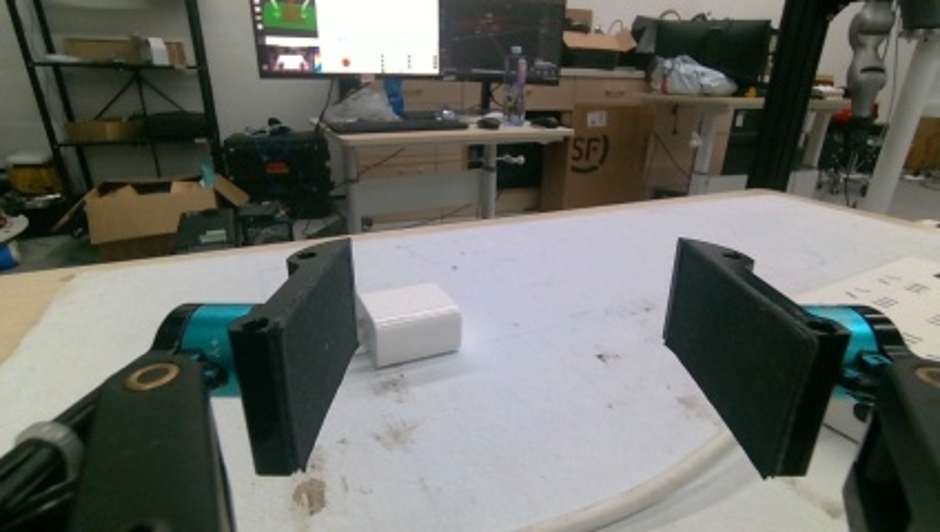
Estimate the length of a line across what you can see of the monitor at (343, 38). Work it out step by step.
True size ~ 60.9 cm
Edges: (256, 38), (437, 38)
Apparent size = 437 - 256 = 181 px
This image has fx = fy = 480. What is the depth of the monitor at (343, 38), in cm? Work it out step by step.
Depth = focal length * true size / apparent size = 480 * 60.9 / 181 = 161.5 cm
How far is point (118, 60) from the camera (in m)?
2.428
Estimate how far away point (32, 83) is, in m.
2.273
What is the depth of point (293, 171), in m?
2.704
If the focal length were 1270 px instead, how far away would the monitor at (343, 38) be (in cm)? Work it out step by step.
Depth = focal length * true size / apparent size = 1270 * 60.9 / 181 = 427.3 cm
